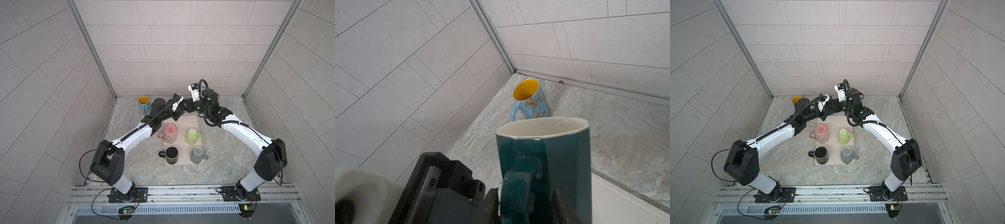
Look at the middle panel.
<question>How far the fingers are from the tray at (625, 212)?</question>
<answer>0.312 m.</answer>
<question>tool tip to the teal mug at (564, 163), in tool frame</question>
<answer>Right: 0.028 m, up: 0.007 m, forward: 0.019 m.</answer>
